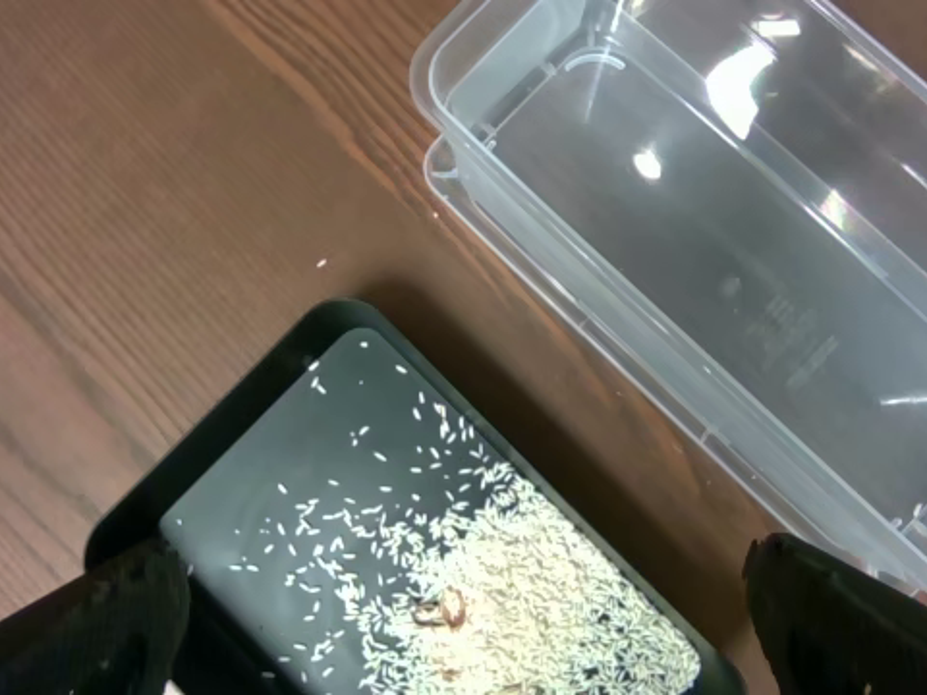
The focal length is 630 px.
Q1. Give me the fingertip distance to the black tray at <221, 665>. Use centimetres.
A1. 28

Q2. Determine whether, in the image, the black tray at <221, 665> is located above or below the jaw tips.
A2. below

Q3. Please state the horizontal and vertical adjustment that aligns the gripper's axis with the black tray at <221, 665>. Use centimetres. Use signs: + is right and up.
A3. [-12, -21]

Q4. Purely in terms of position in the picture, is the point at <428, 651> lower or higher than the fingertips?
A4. lower

